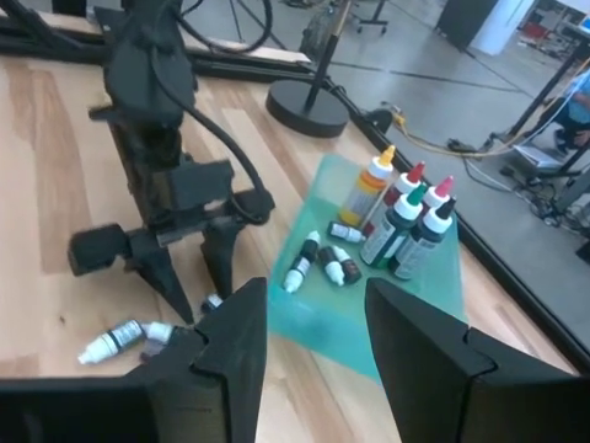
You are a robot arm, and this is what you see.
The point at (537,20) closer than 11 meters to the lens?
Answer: yes
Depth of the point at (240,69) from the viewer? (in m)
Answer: It's 0.752 meters away.
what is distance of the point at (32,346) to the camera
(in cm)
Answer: Close to 29.3 centimeters.
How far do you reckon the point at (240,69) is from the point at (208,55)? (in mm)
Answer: 63 millimeters
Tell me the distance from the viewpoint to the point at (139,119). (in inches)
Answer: The depth is 11.6 inches.
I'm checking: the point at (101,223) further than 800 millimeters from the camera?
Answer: no
